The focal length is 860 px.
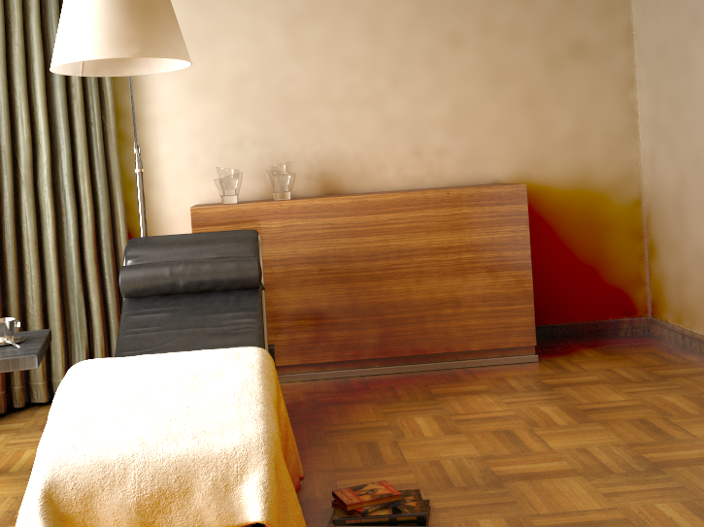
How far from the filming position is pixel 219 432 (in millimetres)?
2221

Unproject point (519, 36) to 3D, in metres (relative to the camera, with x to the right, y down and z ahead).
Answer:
(0.92, -1.25, 4.67)

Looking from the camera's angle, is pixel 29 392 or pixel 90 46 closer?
pixel 90 46

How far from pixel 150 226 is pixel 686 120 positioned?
2.79m

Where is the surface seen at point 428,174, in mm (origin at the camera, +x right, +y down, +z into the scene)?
(418, -490, 4694)

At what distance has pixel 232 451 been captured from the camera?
7.14 feet

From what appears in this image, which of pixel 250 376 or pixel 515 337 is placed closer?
pixel 250 376

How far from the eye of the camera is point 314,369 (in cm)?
432

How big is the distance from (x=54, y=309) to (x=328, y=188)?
1551 mm

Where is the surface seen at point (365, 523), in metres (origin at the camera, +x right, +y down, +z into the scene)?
(0.04, 0.74, 2.52)

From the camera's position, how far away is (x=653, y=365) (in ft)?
13.8

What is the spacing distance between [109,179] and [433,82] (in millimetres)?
1806

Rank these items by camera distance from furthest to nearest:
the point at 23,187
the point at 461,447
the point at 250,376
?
1. the point at 23,187
2. the point at 461,447
3. the point at 250,376

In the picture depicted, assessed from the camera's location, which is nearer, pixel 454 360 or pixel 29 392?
pixel 29 392

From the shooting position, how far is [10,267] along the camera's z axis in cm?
393

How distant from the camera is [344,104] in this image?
4.61 m

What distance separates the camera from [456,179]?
4716 millimetres

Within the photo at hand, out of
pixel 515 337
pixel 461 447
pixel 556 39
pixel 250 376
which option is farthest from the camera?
pixel 556 39

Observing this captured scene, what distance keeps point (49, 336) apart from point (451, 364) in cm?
207

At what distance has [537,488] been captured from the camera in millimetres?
2773

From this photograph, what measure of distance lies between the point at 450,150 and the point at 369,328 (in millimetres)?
1113

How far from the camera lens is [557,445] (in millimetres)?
3157

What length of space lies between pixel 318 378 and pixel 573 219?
1.68 metres
